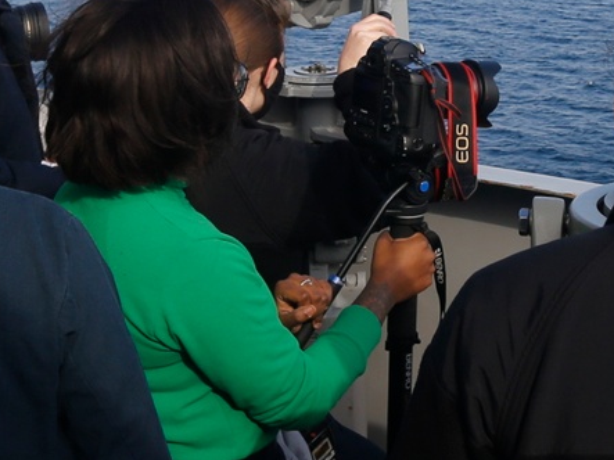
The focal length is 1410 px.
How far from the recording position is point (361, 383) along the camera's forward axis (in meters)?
3.66

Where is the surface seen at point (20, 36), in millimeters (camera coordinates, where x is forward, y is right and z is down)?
(3035, -624, -420)

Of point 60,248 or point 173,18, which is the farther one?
point 173,18

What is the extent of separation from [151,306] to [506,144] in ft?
46.4

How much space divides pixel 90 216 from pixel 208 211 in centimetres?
64

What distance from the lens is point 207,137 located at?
1.91 metres

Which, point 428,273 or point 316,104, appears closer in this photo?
point 428,273

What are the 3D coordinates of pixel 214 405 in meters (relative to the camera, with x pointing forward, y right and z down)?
(1.96, -0.13, 0.24)

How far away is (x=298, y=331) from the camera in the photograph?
2361mm

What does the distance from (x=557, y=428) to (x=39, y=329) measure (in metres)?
0.58

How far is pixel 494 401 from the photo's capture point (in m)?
1.37

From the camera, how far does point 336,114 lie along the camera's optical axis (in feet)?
13.0

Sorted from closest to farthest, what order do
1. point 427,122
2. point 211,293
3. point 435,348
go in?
1. point 435,348
2. point 211,293
3. point 427,122

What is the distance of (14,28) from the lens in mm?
3017

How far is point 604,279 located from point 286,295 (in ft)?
3.35

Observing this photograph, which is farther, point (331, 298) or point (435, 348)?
point (331, 298)

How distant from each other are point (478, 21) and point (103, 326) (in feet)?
74.2

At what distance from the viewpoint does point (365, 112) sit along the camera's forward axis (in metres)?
2.36

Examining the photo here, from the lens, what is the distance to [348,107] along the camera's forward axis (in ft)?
7.93

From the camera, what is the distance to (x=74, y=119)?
6.21 feet

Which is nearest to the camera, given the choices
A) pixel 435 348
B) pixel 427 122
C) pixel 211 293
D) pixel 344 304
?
pixel 435 348

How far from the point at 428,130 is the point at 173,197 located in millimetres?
553

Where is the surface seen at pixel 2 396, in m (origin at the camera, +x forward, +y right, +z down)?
(1.57, -0.34, 0.19)
